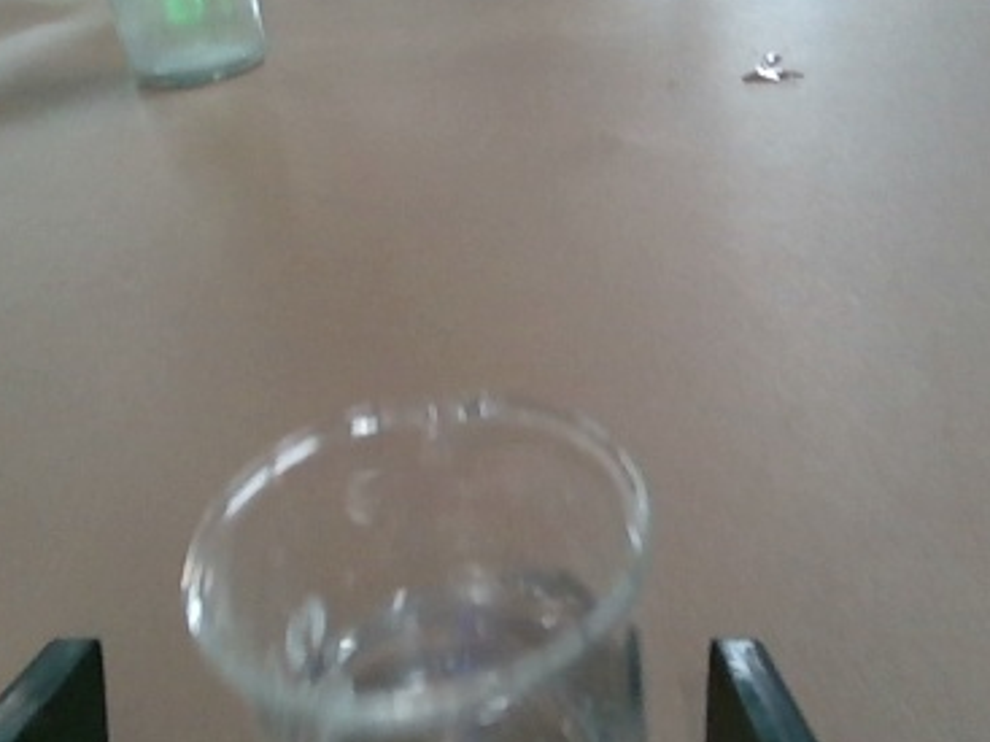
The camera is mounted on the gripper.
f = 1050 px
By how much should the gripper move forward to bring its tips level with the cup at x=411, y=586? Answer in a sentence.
The forward distance from the fingertips along the tool axis to the cup at x=411, y=586 is 0.025m.
